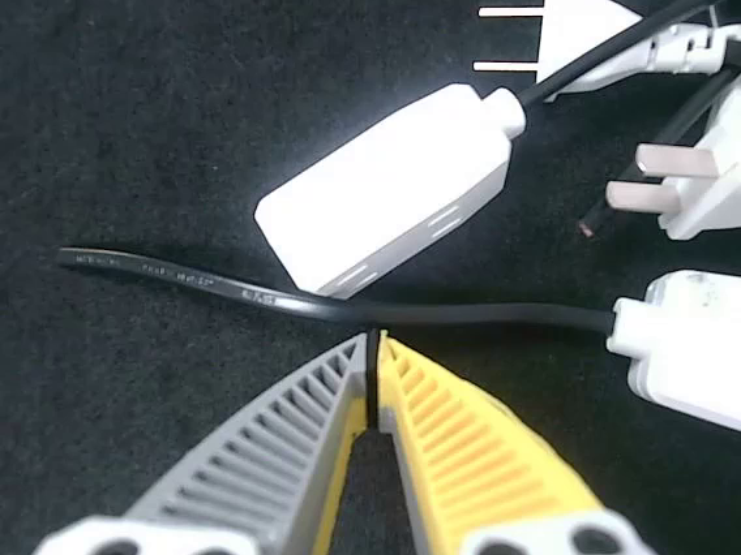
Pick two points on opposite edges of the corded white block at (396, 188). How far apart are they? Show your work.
Actual span ~ 5.6 cm
Endpoints: (283, 262), (521, 107)
Apparent span = sqrt((521 - 283)**2 + (262 - 107)**2) = 284 px
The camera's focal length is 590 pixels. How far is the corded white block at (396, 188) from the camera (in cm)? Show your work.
Distance from the camera = focal length * actual span / apparent span = 590 * 5.6 / 284 = 11.6 cm
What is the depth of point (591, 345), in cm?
13.4
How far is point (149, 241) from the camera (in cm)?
14.1
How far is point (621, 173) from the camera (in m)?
0.137
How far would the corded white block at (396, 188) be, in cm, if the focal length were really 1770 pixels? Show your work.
Distance from the camera = focal length * actual span / apparent span = 1770 * 5.6 / 284 = 34.9 cm
